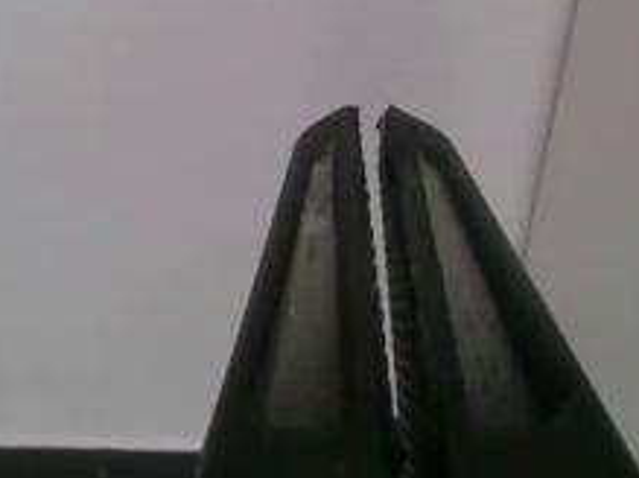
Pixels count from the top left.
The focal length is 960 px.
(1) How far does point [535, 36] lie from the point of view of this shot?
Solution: The depth is 60.3 centimetres.
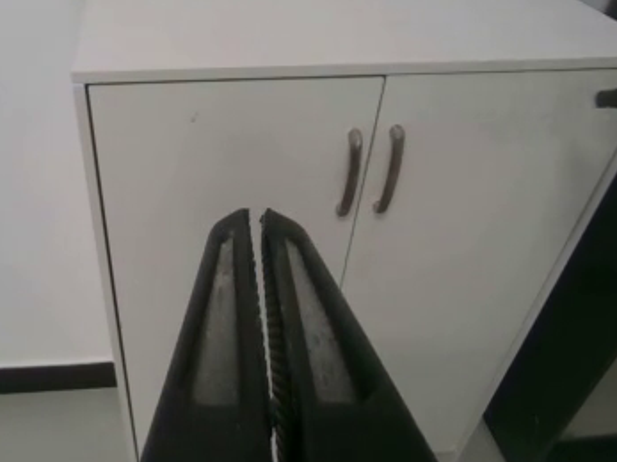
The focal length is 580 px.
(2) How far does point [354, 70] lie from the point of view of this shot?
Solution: The depth is 43.9 centimetres.
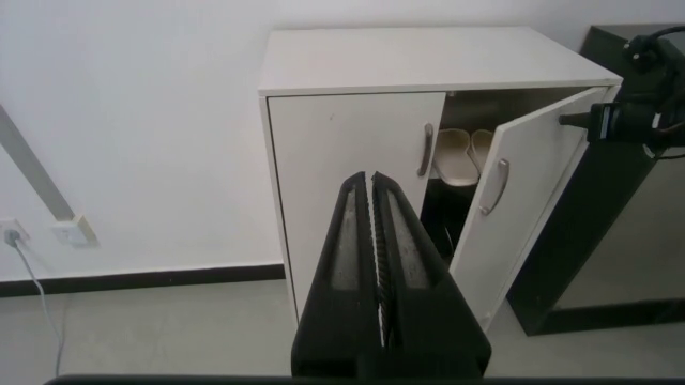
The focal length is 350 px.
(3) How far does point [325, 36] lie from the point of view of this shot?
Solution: The depth is 56.3 centimetres.
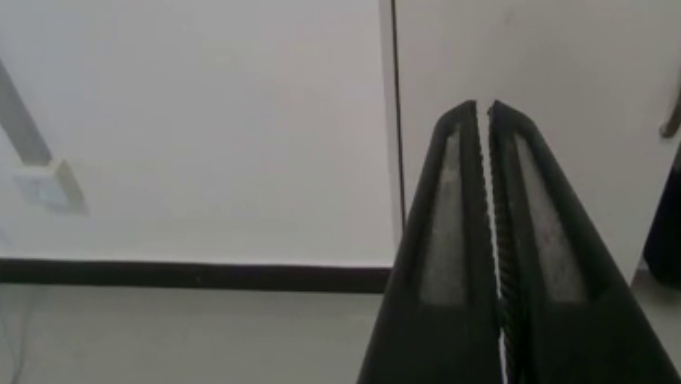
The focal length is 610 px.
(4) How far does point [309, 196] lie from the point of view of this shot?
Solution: The depth is 89.9 centimetres.
